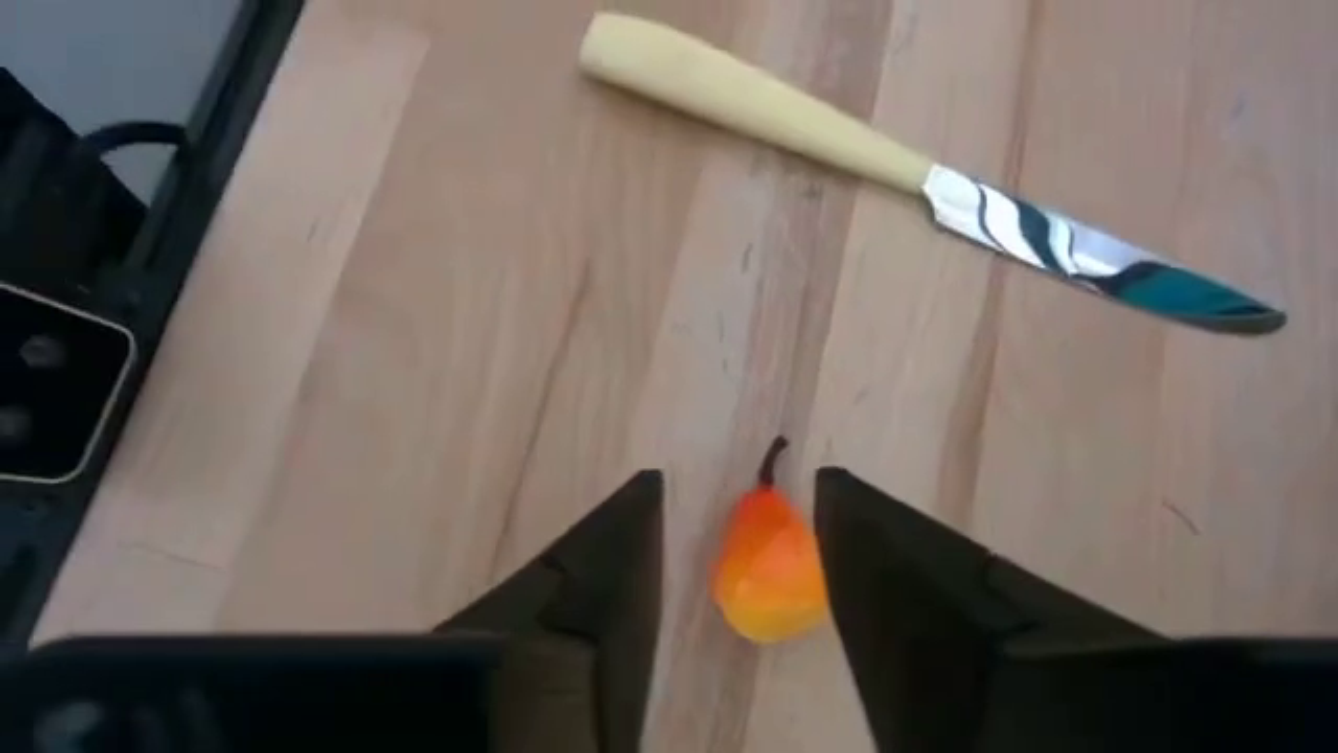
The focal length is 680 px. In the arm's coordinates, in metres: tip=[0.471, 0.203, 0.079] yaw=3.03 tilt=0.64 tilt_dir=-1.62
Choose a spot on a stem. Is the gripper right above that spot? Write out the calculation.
Stem: at (778, 442)
Where the gripper would land: (726, 524)
Offset right in the picture ≈ 0.015 m
Offset up in the picture ≈ 0.023 m
Picture right, in the arm's axes = (cos(yaw), sin(yaw)) = (cos(3.03), sin(3.03)) = (-0.994, 0.111)
Picture up, in the arm's axes = (-sin(yaw), cos(yaw)) = (-0.111, -0.994)
Move = offset right × picture right + offset up × picture up = 0.015 × (-0.994, 0.111) + 0.023 × (-0.111, -0.994) = (-0.017, -0.021) m
Target = tip + move = (0.471, 0.203) + (-0.017, -0.021) = (0.454, 0.182) m
Length of the move = √((-0.017)² + (-0.021)²) = 0.027 m
Lined up (within 0.02 m)? 0.027 ≥ 0.02, so no
